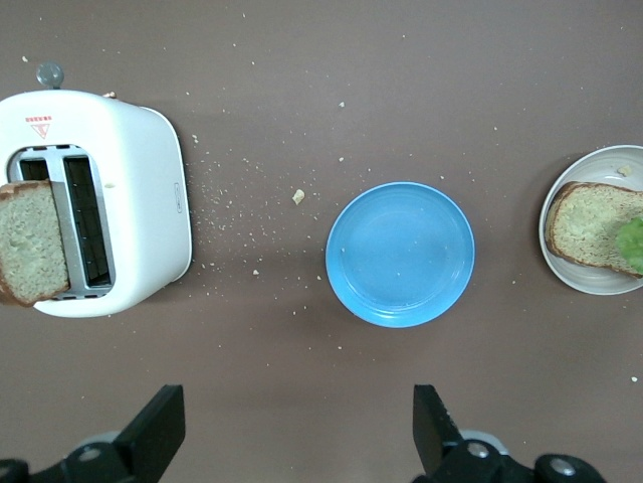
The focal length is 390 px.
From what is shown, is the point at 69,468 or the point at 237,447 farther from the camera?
the point at 237,447

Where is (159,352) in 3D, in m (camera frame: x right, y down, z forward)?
(-0.244, 0.157, 0.570)

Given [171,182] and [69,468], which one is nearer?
[69,468]

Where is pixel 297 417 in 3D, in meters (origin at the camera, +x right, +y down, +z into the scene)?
(-0.041, 0.260, 0.589)

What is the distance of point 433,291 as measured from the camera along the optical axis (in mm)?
539

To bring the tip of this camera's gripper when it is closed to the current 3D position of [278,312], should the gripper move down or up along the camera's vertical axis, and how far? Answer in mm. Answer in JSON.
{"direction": "down", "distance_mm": 33}

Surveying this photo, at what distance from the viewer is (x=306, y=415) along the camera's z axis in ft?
1.931

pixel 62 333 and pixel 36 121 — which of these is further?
pixel 62 333

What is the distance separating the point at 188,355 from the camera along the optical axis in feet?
1.874

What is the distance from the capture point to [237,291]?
55.1 cm

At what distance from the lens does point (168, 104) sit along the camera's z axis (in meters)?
0.502

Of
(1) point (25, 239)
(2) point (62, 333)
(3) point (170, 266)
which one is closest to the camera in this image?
(1) point (25, 239)

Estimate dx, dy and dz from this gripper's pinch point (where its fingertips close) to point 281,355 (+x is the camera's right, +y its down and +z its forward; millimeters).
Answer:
(-53, 98, 405)

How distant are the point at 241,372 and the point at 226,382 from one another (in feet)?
0.094

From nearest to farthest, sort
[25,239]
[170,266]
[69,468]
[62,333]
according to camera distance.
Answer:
1. [69,468]
2. [25,239]
3. [170,266]
4. [62,333]

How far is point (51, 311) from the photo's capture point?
390mm

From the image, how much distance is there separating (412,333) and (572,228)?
0.253 meters

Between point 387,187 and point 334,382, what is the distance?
0.970 feet

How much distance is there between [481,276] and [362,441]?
309 millimetres

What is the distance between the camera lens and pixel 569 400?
579mm

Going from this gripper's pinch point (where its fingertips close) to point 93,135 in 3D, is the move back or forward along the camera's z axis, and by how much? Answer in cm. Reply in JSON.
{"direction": "forward", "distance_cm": 19.1}

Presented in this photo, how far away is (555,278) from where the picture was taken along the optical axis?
21.33 inches

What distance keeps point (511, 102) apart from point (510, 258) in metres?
0.207

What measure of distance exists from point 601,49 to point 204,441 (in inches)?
30.46

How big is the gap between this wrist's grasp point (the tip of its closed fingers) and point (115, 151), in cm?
31.0

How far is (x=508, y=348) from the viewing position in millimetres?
564

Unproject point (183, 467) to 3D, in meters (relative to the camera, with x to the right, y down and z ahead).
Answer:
(-0.224, 0.349, 0.610)
